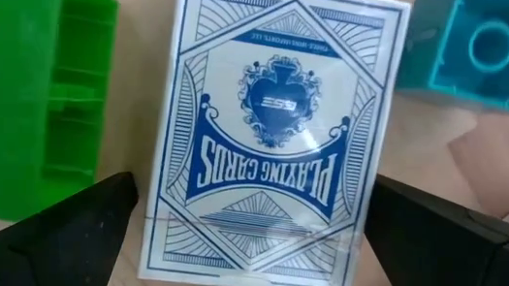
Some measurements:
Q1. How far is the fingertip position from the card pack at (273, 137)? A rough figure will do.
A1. 3 cm

